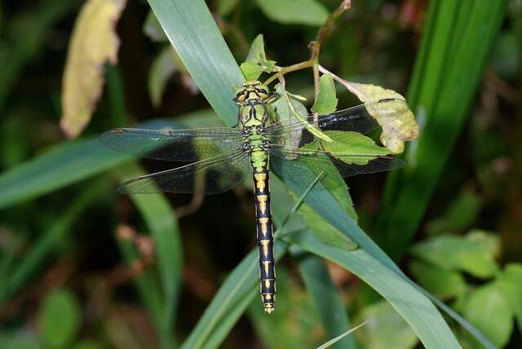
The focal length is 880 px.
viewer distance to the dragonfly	20.9 centimetres
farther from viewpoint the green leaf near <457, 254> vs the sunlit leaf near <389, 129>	the green leaf
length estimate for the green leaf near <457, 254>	2.3 centimetres
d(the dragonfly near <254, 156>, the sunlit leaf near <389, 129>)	4.2 centimetres
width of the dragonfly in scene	6.8 centimetres
